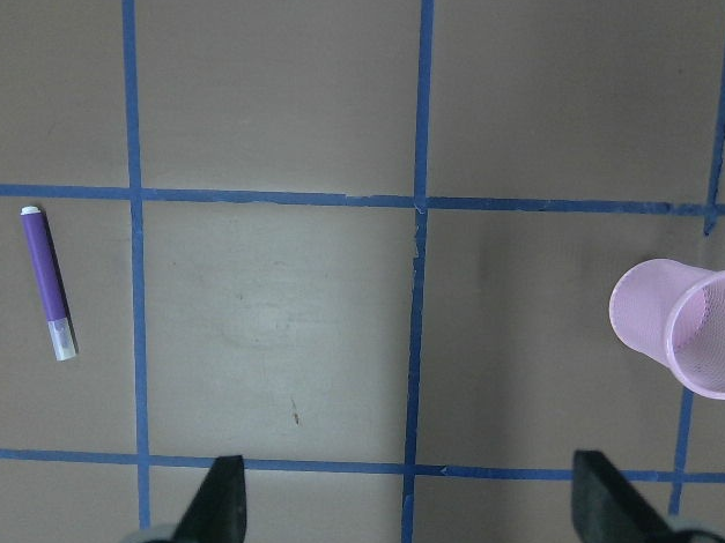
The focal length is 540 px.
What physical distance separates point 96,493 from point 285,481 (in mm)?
175

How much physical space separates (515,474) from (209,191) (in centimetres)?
36.6

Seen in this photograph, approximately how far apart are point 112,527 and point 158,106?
15.07 inches

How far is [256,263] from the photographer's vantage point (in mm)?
459

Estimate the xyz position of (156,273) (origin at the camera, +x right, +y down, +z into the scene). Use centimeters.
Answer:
(-17.7, 0.1, 46.2)

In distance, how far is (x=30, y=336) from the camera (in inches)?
18.59

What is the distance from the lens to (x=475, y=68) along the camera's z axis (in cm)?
43.3

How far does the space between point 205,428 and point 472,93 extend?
0.369m

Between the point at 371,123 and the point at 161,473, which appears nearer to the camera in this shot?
the point at 371,123

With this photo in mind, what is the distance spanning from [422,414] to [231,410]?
0.170m

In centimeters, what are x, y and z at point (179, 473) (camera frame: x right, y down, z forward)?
(-16.6, 18.4, 48.7)

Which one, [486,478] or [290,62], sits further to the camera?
[486,478]

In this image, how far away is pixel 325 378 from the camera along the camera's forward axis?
47.2cm

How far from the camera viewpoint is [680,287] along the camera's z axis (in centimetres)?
37.1

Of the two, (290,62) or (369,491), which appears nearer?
(290,62)

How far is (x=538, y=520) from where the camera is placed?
1.596 feet

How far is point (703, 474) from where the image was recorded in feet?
1.565

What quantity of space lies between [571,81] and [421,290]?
20.9 cm

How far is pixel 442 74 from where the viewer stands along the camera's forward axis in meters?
0.434

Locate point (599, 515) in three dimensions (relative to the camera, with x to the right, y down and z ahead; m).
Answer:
(0.057, 0.059, 0.129)

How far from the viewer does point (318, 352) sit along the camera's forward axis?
0.469 metres
